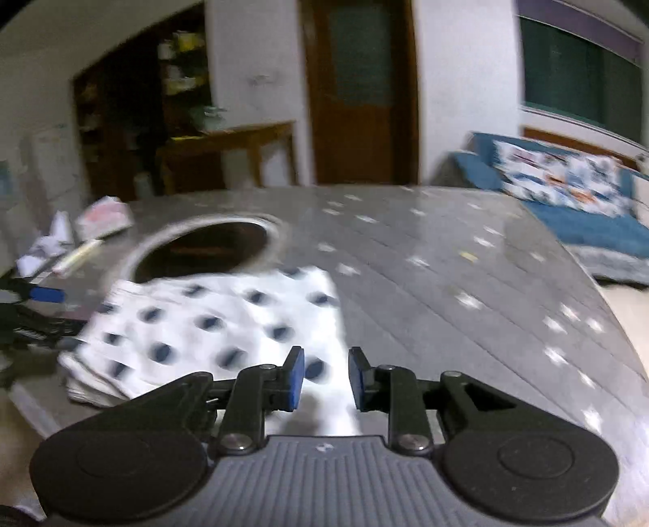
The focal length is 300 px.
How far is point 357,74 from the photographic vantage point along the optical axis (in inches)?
77.98

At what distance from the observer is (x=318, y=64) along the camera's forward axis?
186.3 centimetres

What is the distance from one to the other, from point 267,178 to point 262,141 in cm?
79.6

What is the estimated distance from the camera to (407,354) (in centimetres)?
24.6

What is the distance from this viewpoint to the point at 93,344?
0.212 m

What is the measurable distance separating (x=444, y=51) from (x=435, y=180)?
40.10 inches

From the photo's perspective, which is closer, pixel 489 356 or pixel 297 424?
pixel 297 424

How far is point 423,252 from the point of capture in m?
0.391

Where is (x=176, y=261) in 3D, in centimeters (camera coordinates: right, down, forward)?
(-23.2, -3.2, 43.5)

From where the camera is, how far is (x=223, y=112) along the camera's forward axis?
1.896m

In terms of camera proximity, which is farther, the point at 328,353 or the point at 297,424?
the point at 328,353

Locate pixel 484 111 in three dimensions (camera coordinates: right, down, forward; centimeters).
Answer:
(115.8, -123.1, 170.1)

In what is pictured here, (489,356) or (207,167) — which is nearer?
(489,356)

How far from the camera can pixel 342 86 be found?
2.064 meters

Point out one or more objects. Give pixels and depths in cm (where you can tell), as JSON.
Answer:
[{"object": "table", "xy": [445, 276], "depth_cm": 34.0}, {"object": "blue sofa", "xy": [587, 226]}]

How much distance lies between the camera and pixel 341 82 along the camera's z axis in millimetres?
2042

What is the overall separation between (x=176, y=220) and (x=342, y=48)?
2.207m

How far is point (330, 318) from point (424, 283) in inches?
5.27
